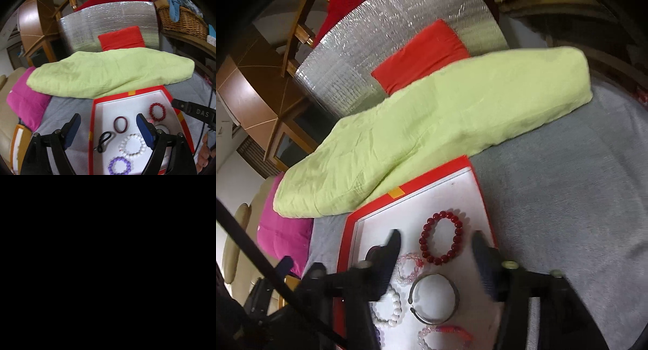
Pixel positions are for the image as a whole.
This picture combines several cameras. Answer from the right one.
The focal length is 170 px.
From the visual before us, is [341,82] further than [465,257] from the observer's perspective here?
Yes

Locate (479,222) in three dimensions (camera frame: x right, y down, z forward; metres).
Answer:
(0.050, 0.037, 0.180)

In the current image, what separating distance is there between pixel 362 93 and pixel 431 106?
675 millimetres

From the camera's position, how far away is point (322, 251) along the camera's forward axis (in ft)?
1.162

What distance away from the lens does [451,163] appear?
218 mm

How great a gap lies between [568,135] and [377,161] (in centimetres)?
31.6

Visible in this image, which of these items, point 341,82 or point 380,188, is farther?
point 341,82

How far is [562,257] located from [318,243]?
0.547 meters

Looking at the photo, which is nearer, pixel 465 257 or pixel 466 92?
pixel 465 257

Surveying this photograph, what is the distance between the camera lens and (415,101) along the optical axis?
27.5 centimetres

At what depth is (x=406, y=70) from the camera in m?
0.558

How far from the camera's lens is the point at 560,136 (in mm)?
183

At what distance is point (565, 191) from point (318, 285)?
22.9 centimetres

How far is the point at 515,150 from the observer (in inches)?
8.38

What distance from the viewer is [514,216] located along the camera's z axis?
166mm

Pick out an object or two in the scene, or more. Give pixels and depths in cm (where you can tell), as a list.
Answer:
- pink bracelet (409, 268)
- red bead bracelet (443, 238)
- tray (348, 229): 29.7 cm
- metal bangle (434, 299)

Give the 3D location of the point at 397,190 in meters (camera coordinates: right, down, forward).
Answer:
(-0.059, 0.001, 0.257)

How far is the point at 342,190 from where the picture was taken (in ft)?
0.999
